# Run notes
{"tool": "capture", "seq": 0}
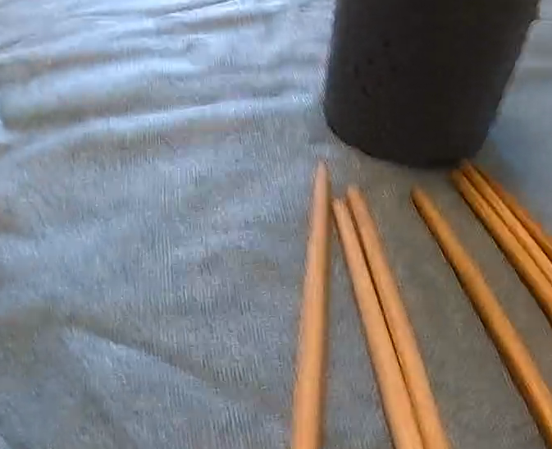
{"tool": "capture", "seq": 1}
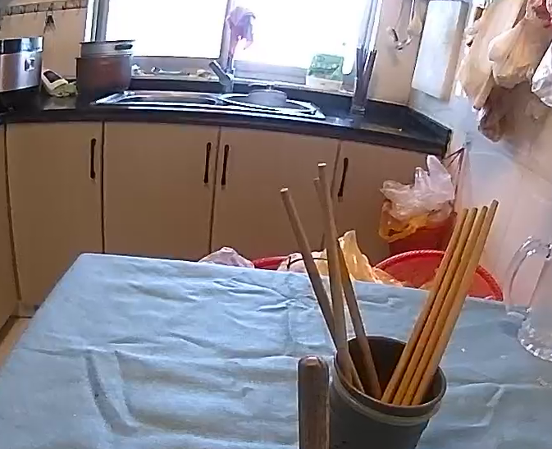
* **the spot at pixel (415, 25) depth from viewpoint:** 178.6 centimeters
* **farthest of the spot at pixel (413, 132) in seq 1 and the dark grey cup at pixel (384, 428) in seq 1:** the spot at pixel (413, 132) in seq 1
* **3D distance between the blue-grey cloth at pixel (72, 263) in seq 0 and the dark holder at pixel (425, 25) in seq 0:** 14.1 centimeters
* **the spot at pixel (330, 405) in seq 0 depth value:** 13.1 centimeters
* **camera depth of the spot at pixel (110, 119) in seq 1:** 150.3 centimeters
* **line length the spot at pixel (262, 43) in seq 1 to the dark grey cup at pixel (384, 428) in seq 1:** 196.2 centimeters
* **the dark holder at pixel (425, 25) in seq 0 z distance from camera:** 15.3 centimeters
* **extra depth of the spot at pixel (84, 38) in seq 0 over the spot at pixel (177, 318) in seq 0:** 13.5 centimeters
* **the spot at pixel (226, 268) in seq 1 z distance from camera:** 66.4 centimeters
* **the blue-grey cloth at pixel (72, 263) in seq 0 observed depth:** 16.6 centimeters
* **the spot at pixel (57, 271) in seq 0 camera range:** 16.3 centimeters
